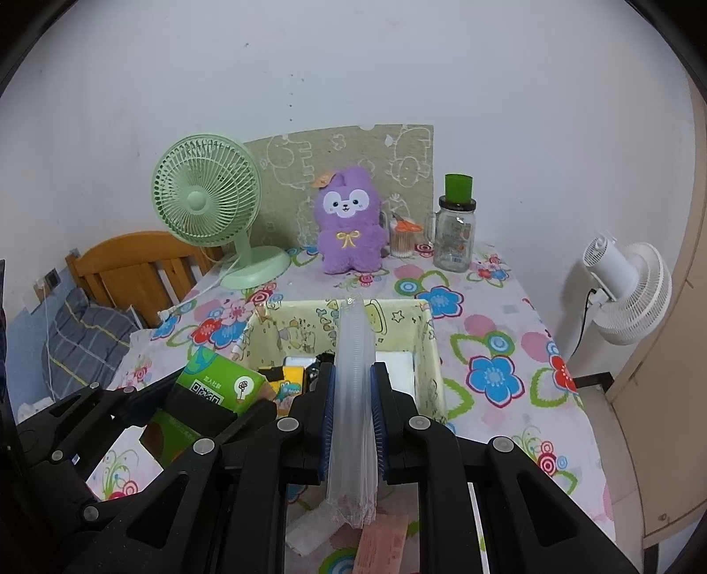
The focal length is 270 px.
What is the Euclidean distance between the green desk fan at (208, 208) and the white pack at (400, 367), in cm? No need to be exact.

Somewhere around 39 cm.

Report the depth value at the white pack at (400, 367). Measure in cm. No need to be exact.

Depth: 31 cm.

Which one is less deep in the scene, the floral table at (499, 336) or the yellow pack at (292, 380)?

Looks like the yellow pack.

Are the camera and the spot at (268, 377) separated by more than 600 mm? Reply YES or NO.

NO.

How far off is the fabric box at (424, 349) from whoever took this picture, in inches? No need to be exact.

Close to 10 in.

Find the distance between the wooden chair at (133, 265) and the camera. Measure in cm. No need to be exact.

It's about 72 cm away.

